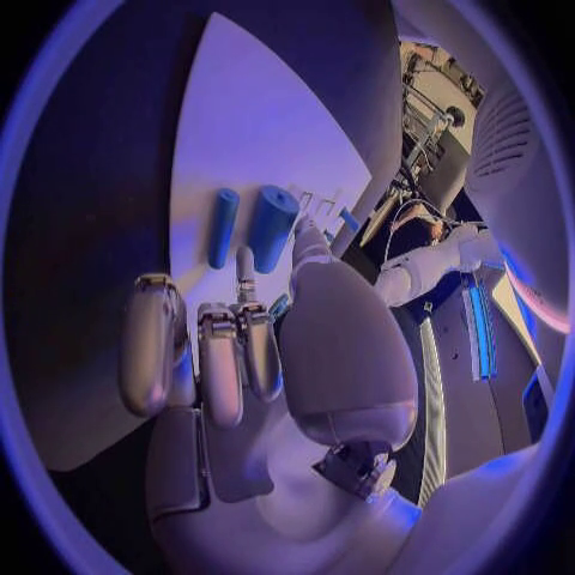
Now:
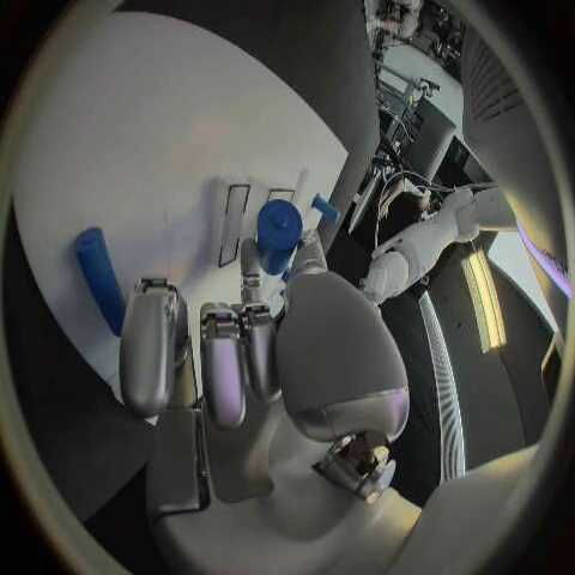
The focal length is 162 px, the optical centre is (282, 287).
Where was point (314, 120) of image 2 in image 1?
[353, 153]
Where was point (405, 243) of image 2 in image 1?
[411, 262]
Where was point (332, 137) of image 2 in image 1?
[363, 164]
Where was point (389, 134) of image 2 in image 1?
[411, 159]
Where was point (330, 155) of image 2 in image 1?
[359, 178]
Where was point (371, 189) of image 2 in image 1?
[387, 208]
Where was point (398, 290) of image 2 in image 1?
[399, 301]
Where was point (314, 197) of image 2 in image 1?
[342, 208]
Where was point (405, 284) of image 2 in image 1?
[406, 298]
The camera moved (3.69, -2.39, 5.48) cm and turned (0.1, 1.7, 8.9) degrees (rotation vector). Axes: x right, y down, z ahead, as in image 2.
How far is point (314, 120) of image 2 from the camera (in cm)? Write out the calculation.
Same point in image 1: (353, 153)
Lens distortion: too large to triangulate
Estimated depth ≈ 13.2 cm
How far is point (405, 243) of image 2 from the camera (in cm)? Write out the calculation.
Same point in image 1: (411, 262)
Lens distortion: too large to triangulate
Estimated depth ≈ 32.2 cm
